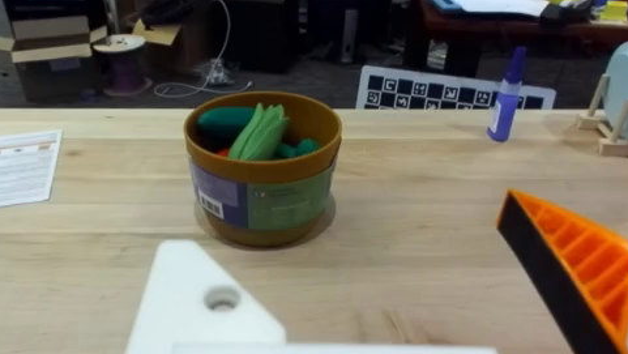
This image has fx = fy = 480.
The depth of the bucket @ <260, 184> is 0.39 meters.
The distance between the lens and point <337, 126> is 0.43 meters.
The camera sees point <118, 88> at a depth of 2.91 meters.
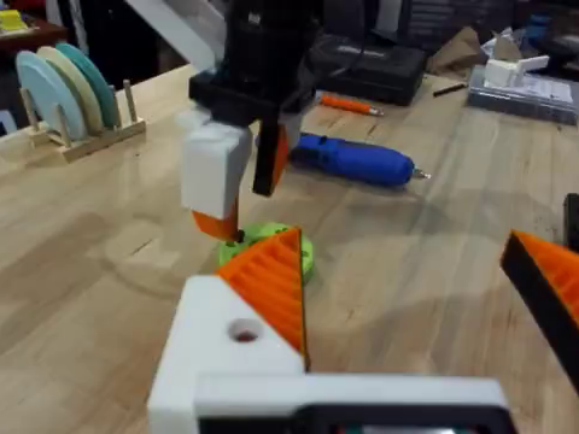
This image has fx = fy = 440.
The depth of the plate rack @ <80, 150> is 0.57 meters.
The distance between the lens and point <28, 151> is 0.58 meters.
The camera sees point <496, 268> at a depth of 0.43 meters.
